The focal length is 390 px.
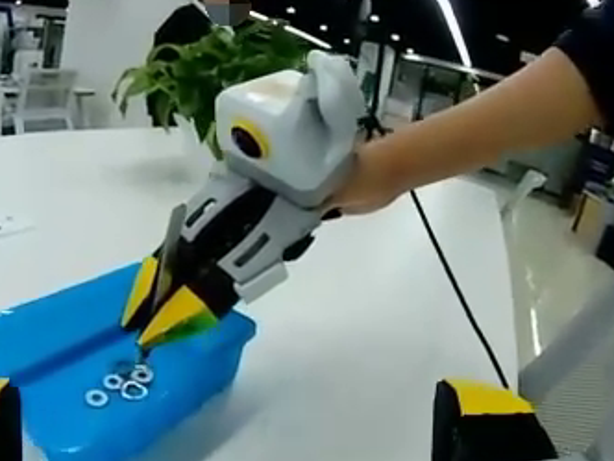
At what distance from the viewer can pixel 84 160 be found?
739mm

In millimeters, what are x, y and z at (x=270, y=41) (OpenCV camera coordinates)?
(-58, -363, 691)

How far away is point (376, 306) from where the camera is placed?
0.446 m

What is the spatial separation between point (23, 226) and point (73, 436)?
33.6 cm

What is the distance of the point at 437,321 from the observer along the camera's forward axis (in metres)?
0.440

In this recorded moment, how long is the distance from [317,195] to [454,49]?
589.3cm

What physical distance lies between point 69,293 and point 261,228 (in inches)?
5.90

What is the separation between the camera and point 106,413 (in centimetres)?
20.9

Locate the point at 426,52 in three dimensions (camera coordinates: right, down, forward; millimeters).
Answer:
(1891, -2569, 5234)

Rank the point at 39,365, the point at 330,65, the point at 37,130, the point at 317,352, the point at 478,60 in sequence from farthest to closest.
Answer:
the point at 478,60
the point at 37,130
the point at 317,352
the point at 39,365
the point at 330,65

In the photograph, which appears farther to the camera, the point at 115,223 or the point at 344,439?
the point at 115,223

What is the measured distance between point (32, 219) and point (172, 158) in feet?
1.671

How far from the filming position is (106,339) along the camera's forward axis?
0.275m

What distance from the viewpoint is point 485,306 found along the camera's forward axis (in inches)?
19.74

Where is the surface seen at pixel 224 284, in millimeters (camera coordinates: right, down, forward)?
(-46, 31, 218)

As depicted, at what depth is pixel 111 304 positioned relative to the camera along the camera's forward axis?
281 millimetres

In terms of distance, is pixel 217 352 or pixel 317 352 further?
pixel 317 352

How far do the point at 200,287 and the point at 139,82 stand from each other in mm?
574

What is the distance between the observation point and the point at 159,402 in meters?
0.192

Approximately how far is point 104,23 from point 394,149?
3510 millimetres

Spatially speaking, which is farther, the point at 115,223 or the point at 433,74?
the point at 433,74

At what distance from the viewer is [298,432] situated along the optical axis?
248mm

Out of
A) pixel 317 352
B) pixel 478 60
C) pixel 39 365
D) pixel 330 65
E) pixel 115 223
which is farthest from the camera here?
pixel 478 60
